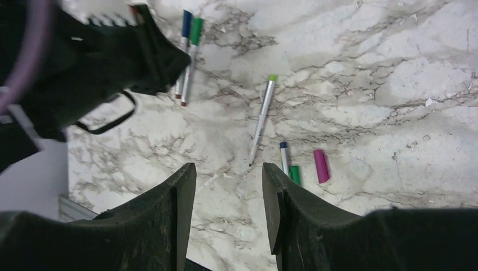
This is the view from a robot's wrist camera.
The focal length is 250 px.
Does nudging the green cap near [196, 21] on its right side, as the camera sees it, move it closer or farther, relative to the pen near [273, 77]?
Farther
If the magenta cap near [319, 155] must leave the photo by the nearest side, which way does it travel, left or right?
Right
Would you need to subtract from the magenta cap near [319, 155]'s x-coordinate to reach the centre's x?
Yes
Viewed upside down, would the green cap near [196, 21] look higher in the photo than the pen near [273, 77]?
No
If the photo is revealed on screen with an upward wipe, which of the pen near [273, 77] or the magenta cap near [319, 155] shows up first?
The magenta cap
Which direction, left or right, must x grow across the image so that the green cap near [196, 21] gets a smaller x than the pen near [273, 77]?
Right
